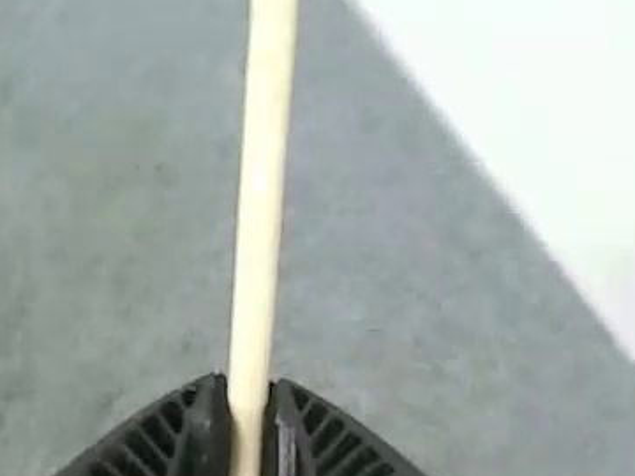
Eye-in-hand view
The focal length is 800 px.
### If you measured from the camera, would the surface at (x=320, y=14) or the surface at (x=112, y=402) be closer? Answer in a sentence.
Measured from the camera, the closer of the surface at (x=320, y=14) and the surface at (x=112, y=402) is the surface at (x=112, y=402).

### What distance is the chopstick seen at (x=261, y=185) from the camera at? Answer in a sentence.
The chopstick seen at (x=261, y=185) has a depth from the camera of 0.122 metres.

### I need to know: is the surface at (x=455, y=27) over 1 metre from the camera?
No.

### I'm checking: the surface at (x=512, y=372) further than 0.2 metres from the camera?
Yes.

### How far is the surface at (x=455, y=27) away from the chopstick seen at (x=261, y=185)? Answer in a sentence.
Between the surface at (x=455, y=27) and the chopstick seen at (x=261, y=185), the distance is 0.388 metres.

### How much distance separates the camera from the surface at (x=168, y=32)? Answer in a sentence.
The distance from the camera to the surface at (x=168, y=32) is 0.471 metres.

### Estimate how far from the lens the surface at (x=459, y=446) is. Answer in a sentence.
The camera is separated from the surface at (x=459, y=446) by 0.424 metres.

